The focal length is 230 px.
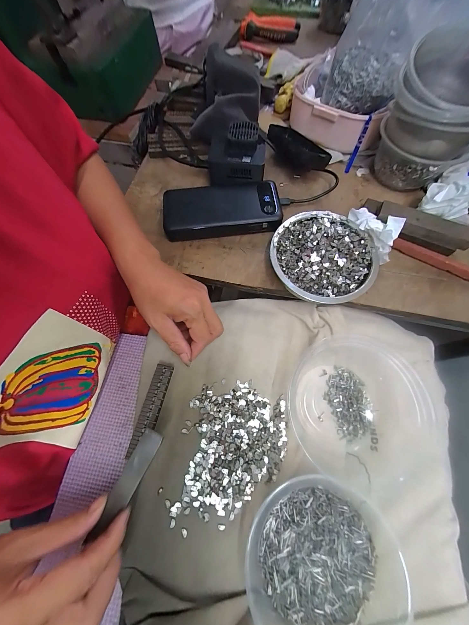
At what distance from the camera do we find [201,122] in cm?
33.9

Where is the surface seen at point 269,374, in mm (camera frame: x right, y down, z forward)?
(41, 73, 268)

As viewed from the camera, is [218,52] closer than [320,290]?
No

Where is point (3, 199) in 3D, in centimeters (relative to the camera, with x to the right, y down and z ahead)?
(-14.1, -6.9, 13.9)

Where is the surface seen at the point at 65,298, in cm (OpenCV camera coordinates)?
(-13.5, -1.1, 18.0)

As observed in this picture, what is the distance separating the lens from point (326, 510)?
0.651 feet

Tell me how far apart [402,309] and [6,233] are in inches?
14.44

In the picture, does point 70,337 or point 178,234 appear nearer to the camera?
point 70,337

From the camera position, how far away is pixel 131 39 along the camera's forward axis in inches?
18.77

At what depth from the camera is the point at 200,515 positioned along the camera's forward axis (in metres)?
0.217

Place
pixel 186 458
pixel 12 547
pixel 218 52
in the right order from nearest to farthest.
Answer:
pixel 12 547 → pixel 186 458 → pixel 218 52

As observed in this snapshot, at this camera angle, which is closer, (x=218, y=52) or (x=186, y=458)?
(x=186, y=458)

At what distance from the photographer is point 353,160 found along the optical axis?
34.8cm

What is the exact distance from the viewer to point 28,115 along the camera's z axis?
0.555 feet

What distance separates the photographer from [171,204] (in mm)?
303

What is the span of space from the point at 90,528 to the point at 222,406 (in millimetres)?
140

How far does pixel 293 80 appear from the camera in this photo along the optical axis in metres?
0.379

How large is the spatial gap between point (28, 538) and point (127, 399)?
11.9 cm

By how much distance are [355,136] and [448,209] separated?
0.535 feet

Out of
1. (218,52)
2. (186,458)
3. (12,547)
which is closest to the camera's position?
(12,547)

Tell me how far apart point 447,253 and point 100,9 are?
0.730 m

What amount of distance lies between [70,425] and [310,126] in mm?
499

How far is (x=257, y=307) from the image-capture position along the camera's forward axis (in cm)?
31.5
